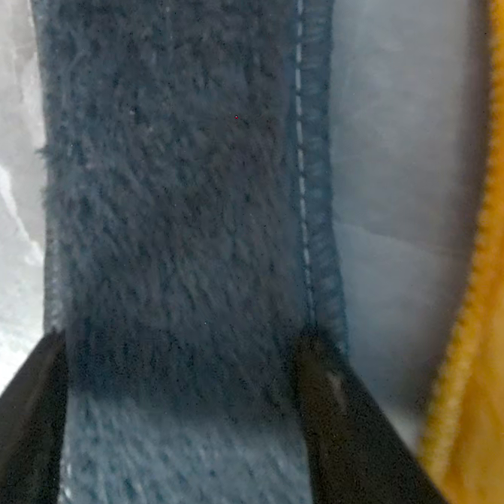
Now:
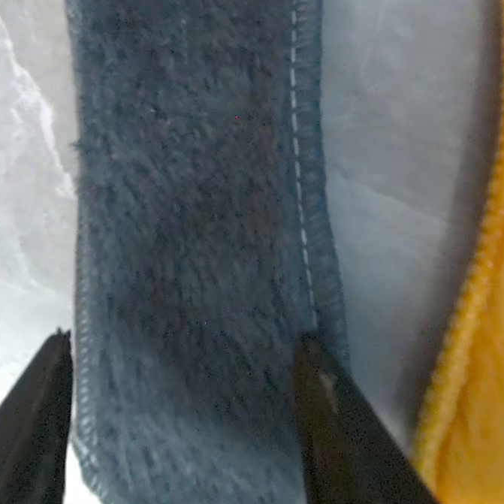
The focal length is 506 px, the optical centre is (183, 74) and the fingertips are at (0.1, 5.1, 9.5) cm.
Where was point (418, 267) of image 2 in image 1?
[428, 312]
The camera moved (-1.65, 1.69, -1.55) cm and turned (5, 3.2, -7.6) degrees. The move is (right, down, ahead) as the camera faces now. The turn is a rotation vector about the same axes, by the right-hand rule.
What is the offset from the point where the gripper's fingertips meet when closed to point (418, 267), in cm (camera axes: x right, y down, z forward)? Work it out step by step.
Same point in image 1: (428, 312)
Lens distortion: small
With the camera's turn undone = (428, 312) rotated by (-5, -3.2, 7.6) degrees = (368, 392)
Disparity in y = 392 - 267 = 125 px
Pixels from centre = 392 - 74 = 318 px
Depth = (focal length * move down - pixels from centre * move ahead) / disparity = (506 * 1.69 - 318 * (-1.55)) / 125 = (855.14 - (-492.9)) / 125 = 1348.04 / 125 = 10.8 cm
Right of the camera: about 5.0 cm
Down from the camera: about 3.9 cm
From the fingertips = (right, down, depth) - fingertips = (5.0, 3.9, 10.8) - (0.1, 5.1, 9.5) = (4.9, -1.2, 1.3) cm
Would closing now pinch that exact spot? no
